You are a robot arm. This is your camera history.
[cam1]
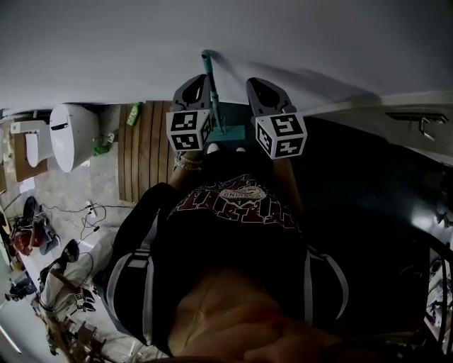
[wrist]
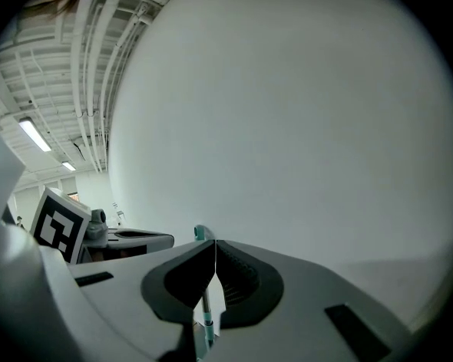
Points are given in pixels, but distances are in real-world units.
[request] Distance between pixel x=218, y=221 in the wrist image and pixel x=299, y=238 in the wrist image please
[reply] 144 mm.
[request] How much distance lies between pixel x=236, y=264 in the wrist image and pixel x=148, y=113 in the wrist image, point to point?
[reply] 508 mm.
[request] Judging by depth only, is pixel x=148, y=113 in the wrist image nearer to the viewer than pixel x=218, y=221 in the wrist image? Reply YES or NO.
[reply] NO.
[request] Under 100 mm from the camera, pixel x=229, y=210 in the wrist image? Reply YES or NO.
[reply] NO.
